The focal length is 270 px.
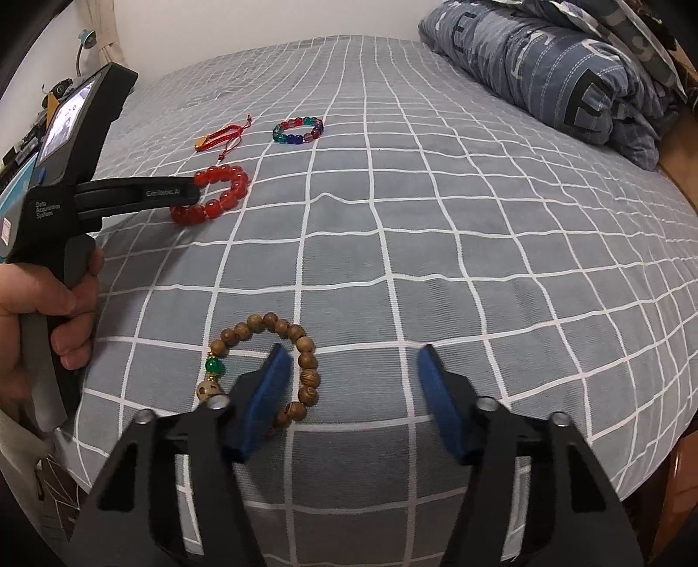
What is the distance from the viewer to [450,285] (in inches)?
5.50

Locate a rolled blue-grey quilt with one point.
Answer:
(567, 73)

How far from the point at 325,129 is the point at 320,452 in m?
0.290

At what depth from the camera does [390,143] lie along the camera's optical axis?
23.3cm

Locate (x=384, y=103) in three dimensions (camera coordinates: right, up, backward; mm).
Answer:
(41, 264, -329)

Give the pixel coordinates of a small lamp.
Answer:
[85,42]

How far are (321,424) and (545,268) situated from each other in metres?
0.162

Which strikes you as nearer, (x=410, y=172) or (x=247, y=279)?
(x=247, y=279)

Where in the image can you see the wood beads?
(266,362)

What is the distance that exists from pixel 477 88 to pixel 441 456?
0.750 meters

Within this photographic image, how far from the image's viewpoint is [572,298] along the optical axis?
130 millimetres

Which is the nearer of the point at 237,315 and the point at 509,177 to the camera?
the point at 237,315

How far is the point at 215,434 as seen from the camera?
58 mm

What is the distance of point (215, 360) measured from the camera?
0.111m

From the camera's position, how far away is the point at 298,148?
9.08 inches

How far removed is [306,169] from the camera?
0.680 ft

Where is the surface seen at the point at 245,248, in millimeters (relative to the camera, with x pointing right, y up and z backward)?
(-69, 22, -158)

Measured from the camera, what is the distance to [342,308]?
0.434 ft

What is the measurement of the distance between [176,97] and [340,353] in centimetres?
96.3

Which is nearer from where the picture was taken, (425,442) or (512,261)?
(425,442)
